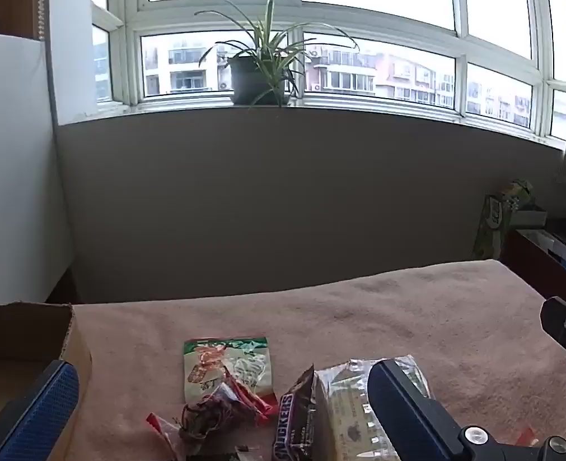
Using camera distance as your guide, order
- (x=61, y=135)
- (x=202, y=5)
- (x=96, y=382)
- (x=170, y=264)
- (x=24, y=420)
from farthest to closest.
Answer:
(x=202, y=5), (x=170, y=264), (x=61, y=135), (x=96, y=382), (x=24, y=420)

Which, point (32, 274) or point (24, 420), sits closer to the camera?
point (24, 420)

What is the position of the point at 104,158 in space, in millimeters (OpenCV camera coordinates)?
(-382, -164, 669)

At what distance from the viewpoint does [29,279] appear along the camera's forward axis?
0.507 m

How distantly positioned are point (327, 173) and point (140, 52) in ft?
3.380

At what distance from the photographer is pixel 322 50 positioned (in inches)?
55.17

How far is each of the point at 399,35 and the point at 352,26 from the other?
24.4 cm

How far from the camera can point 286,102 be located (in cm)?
81.5

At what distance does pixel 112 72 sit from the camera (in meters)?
1.177

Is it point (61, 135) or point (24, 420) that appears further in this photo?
point (61, 135)

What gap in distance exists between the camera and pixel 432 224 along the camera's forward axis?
35.03 inches

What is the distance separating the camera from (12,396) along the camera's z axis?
0.671 feet

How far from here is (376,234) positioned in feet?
2.840

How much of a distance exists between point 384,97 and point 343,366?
1559 mm

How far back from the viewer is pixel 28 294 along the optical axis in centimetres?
49.6

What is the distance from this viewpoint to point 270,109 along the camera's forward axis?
705 mm

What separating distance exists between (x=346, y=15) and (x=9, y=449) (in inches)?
65.88

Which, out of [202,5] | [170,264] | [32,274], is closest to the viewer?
[32,274]

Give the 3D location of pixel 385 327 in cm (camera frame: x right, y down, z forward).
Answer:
(10.9, 9.7, 33.8)

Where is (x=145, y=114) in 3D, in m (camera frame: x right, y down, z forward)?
(-0.279, -0.250, 0.656)

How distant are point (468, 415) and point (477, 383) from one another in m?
0.040

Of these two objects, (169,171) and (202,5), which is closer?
(169,171)

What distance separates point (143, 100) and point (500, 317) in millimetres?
1454
